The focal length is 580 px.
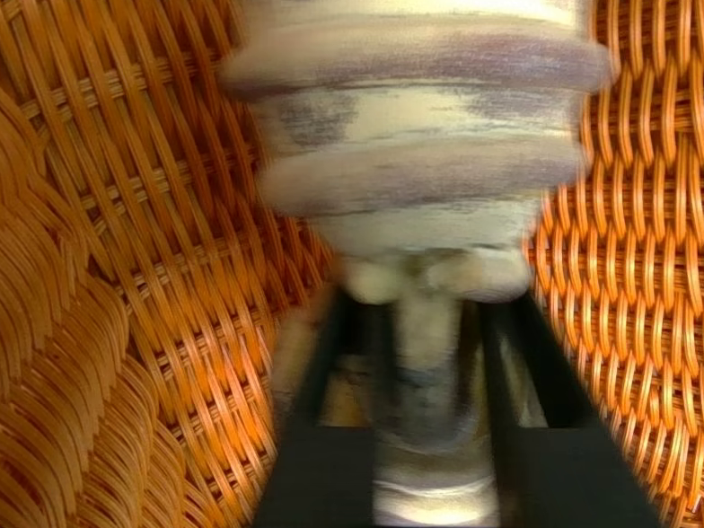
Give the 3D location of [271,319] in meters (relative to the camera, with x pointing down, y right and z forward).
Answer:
(0.017, -0.024, 0.177)

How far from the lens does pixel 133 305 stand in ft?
0.51

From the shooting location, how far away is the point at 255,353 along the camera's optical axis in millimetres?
178

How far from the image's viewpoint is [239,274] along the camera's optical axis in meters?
0.17

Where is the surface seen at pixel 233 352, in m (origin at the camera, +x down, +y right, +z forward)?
(0.026, -0.035, 0.174)

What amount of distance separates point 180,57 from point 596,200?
127 mm

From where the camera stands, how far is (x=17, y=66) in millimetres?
128

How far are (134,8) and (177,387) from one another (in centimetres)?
9.9

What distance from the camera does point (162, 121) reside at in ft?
0.48

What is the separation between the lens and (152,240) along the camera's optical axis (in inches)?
6.07

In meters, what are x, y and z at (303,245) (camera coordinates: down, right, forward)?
(-0.005, -0.015, 0.176)

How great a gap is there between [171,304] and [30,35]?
0.07 metres

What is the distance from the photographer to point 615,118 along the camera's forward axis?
166 mm

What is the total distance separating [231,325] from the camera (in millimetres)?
172

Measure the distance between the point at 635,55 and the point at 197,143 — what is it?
0.12m

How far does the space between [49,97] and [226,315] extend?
7.2cm

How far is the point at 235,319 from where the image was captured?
0.564 ft

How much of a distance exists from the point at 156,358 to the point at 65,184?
0.05 m
